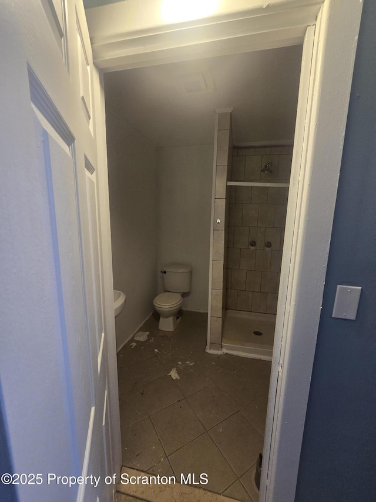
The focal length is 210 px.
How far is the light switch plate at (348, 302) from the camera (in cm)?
68.4
